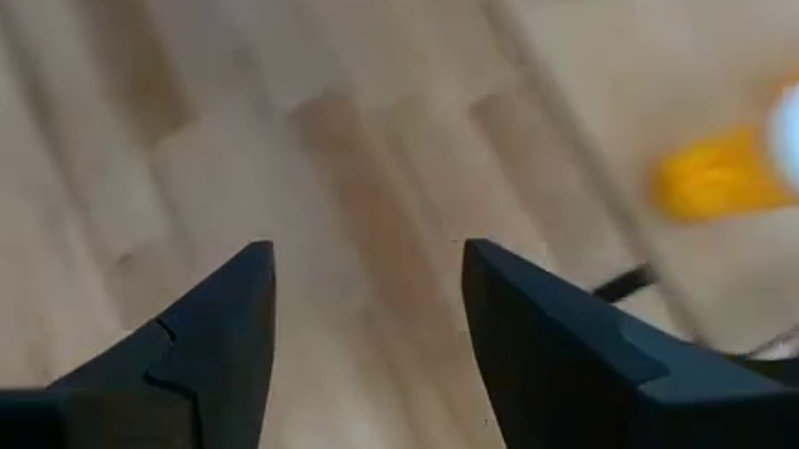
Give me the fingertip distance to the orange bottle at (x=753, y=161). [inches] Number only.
3.9
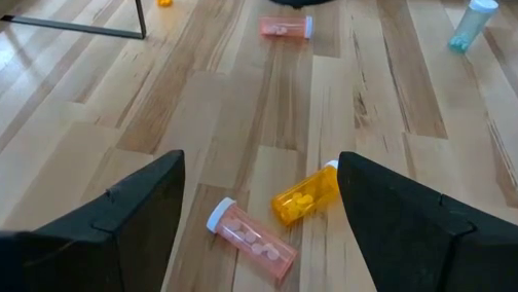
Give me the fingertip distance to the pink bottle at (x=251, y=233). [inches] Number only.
5.7
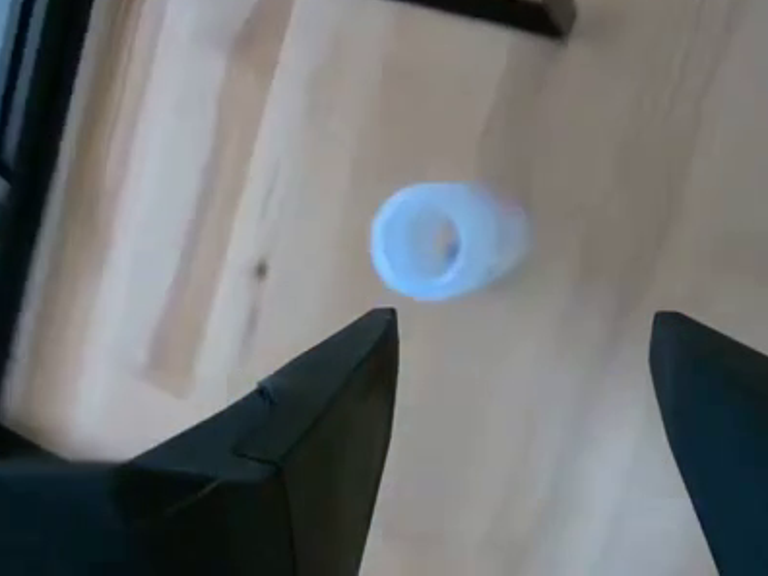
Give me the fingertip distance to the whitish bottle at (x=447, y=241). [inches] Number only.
5.1
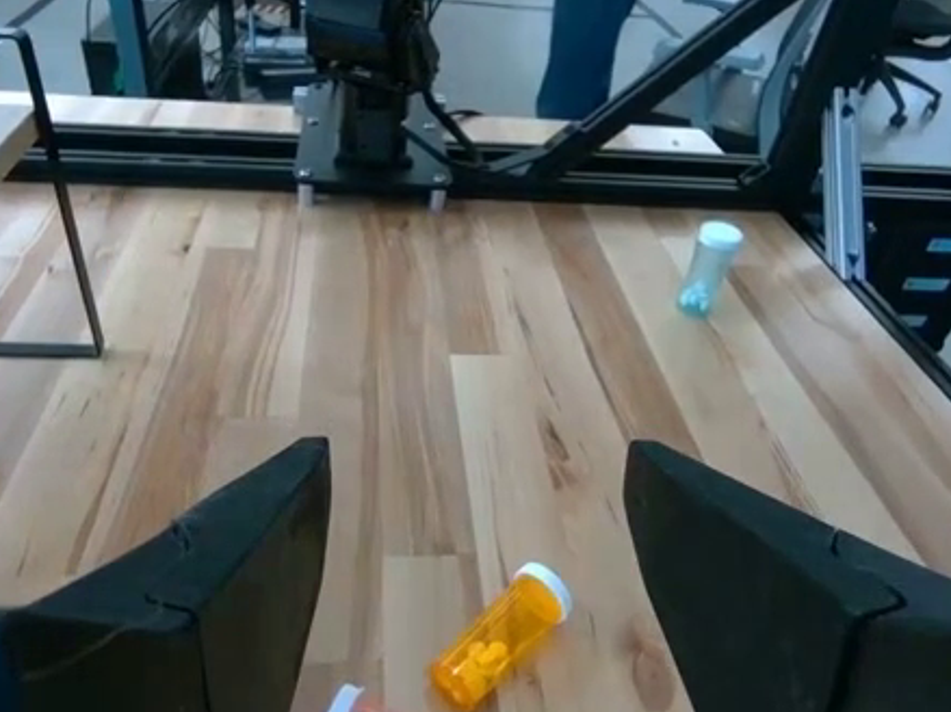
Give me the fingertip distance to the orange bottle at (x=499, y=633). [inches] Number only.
7.9
